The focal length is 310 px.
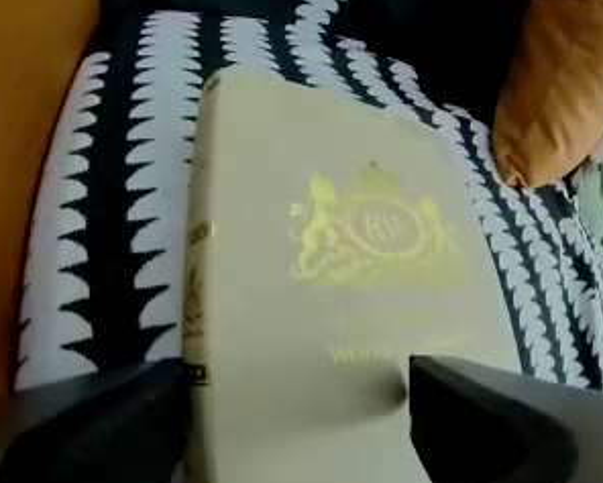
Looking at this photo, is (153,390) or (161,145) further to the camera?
(161,145)

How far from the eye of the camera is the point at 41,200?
128 mm

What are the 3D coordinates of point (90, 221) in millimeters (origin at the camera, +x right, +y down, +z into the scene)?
(-100, -8, 129)

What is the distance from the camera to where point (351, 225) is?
0.352ft

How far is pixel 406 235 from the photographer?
0.373ft

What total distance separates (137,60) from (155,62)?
0.013 meters

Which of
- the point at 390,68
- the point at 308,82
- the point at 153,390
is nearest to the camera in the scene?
the point at 153,390

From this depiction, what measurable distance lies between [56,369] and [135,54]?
205mm

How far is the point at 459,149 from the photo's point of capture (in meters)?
0.285

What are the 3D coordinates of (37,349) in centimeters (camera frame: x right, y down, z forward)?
(-10.8, 4.7, 10.2)

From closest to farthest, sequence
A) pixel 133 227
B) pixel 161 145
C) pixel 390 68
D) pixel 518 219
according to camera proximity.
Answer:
pixel 133 227
pixel 161 145
pixel 518 219
pixel 390 68

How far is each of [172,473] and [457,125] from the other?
35.5cm

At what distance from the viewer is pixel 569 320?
254 millimetres

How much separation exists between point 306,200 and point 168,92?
13.7cm

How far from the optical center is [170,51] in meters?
0.193

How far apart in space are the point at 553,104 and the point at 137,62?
0.383 m

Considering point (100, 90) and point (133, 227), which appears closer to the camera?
point (133, 227)

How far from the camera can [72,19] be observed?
142 millimetres

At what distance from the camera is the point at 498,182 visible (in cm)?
29.3

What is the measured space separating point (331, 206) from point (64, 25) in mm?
196

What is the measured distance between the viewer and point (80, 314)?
4.46 inches

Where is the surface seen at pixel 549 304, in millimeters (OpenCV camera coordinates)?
(233, 64, 245)
